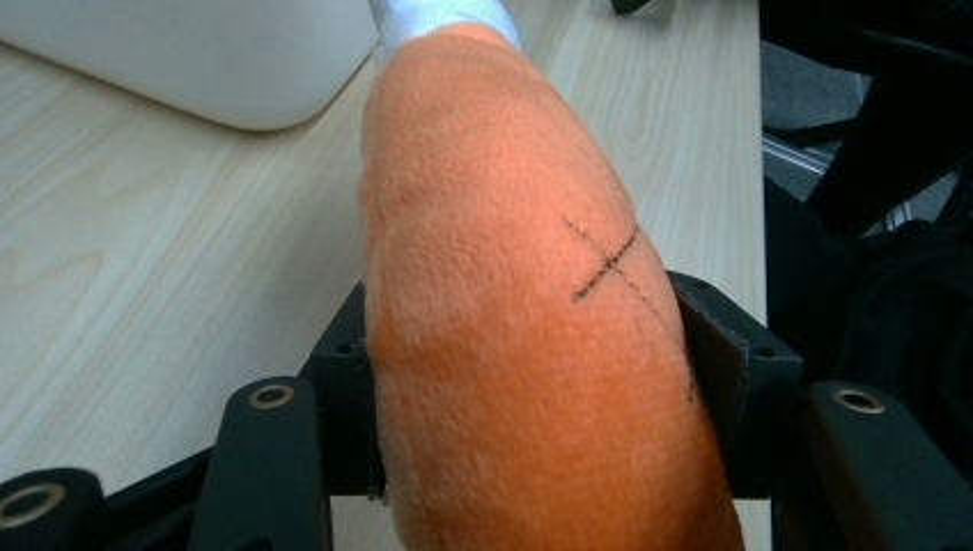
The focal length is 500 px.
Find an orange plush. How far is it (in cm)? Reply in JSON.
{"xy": [545, 430], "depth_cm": 6.0}
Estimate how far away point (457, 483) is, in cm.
6.0
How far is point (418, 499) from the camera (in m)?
0.063
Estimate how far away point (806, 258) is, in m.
0.349
